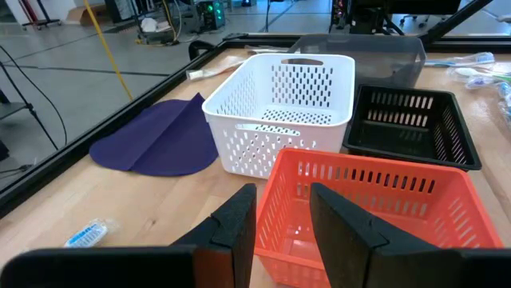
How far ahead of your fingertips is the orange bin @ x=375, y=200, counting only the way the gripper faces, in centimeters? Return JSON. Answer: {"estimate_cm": 10.9}
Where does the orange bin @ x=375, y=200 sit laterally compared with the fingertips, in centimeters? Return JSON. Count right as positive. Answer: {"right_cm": 9.8}
